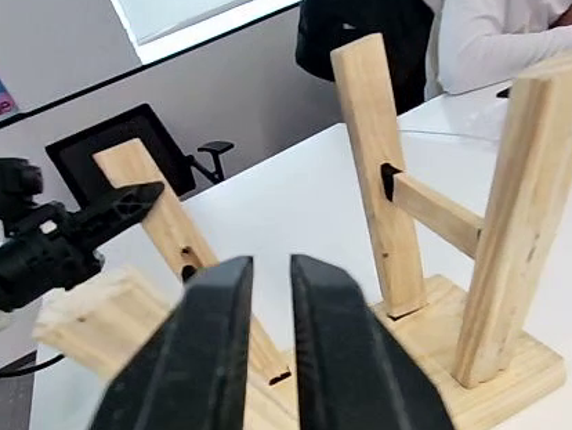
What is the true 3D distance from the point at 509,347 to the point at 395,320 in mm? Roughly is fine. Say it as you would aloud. one hundred one millimetres
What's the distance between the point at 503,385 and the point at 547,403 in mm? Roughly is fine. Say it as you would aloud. thirty-six millimetres
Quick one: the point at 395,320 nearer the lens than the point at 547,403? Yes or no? no
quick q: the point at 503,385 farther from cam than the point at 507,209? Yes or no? yes
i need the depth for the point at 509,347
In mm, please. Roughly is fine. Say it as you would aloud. two hundred sixty-nine millimetres
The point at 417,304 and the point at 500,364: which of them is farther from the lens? the point at 417,304
